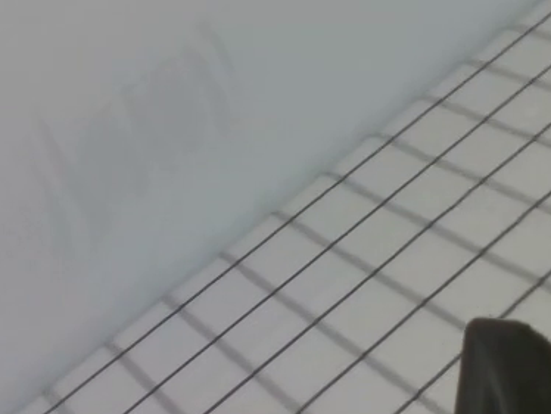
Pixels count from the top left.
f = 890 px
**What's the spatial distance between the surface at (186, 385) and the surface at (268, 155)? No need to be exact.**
approximately 6 inches

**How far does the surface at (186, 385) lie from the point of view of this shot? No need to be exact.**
approximately 20 inches

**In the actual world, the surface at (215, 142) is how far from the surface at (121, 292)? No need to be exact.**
approximately 4 inches

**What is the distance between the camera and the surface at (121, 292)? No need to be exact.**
approximately 21 inches

